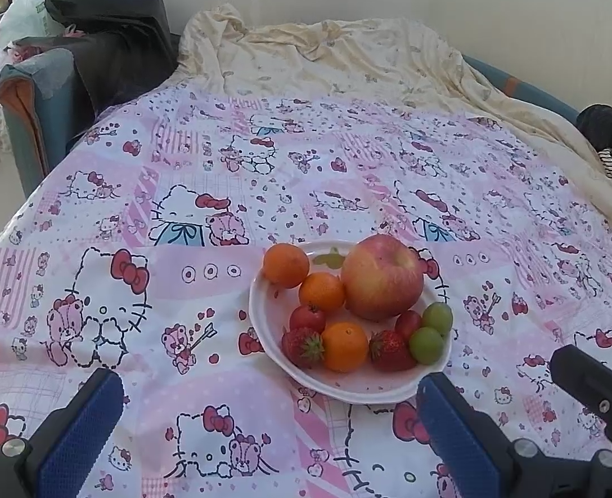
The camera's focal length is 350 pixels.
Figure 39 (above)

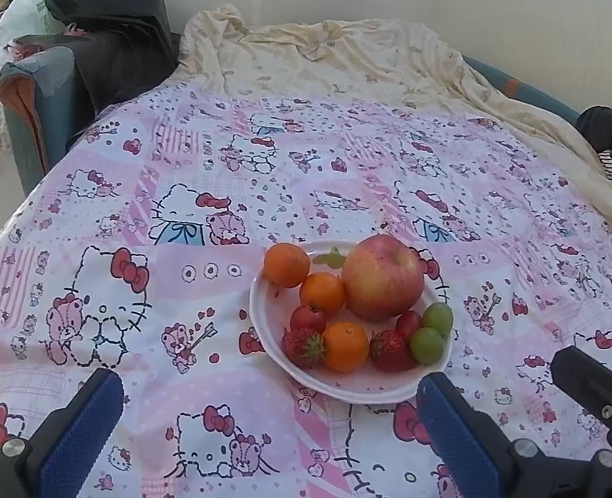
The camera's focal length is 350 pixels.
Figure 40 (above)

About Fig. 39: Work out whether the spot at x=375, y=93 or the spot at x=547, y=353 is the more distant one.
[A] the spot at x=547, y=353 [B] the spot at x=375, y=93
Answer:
B
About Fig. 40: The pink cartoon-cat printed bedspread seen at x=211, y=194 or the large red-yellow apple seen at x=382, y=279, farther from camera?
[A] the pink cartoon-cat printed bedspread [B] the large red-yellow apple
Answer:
A
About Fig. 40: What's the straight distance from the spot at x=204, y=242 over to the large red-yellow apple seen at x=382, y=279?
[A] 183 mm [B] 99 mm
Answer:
A
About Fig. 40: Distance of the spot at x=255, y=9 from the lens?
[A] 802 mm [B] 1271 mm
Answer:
B
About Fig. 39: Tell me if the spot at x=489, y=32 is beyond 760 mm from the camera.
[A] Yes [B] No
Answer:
A
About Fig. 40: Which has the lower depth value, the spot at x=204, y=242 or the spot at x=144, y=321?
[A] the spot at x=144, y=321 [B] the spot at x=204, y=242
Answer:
A
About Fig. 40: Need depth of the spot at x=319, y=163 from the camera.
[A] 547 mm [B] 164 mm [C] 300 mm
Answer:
A
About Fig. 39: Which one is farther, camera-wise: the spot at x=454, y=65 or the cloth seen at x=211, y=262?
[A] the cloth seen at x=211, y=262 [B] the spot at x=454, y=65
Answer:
B
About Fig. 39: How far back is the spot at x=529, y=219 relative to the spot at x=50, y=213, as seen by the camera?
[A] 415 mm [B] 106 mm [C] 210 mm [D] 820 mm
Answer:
C
